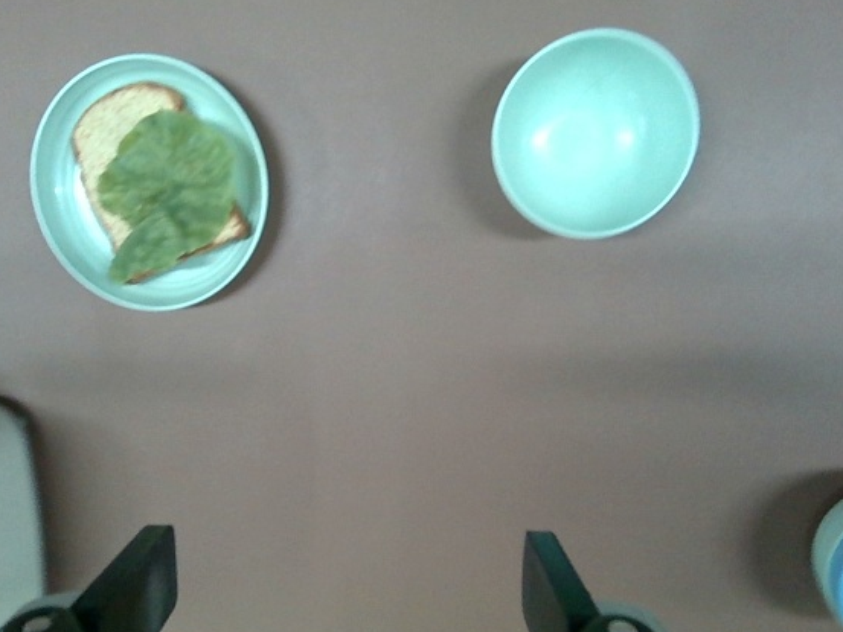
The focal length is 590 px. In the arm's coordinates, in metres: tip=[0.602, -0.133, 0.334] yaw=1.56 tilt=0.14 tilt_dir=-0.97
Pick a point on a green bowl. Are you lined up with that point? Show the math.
Green bowl: at (595, 131)
Where the gripper would land: (420, 347)
Offset right in the picture ≈ 0.134 m
Offset up in the picture ≈ 0.165 m
Picture right, in the arm's axes = (cos(yaw), sin(yaw)) = (cos(1.56), sin(1.56)) = (0.011, 1.000)
Picture up, in the arm's axes = (-sin(yaw), cos(yaw)) = (-1.000, 0.011)
Move = offset right × picture right + offset up × picture up = 0.134 × (0.011, 1.000) + 0.165 × (-1.000, 0.011) = (-0.164, 0.136) m
New position = tip + move = (0.602, -0.133) + (-0.164, 0.136) = (0.438, 0.003) m
Distance to move = √((-0.164)² + 0.136²) = 0.213 m
Lined up (within 0.02 m)? 0.213 ≥ 0.02, so no
